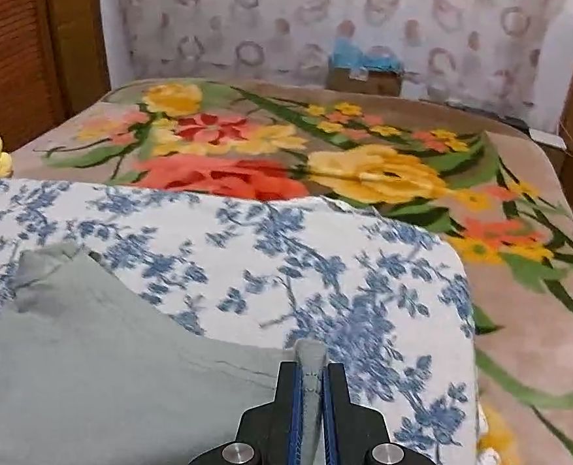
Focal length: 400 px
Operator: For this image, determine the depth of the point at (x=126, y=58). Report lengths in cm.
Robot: 203 cm.
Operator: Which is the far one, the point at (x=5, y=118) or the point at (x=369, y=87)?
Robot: The point at (x=369, y=87).
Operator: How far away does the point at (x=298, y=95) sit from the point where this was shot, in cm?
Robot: 122 cm.
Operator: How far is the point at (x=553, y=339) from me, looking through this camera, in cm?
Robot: 49 cm.
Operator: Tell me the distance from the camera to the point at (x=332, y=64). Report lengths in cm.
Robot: 172 cm.
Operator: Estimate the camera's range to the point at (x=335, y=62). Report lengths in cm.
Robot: 171 cm.
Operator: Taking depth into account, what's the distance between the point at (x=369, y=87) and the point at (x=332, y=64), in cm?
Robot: 23 cm.
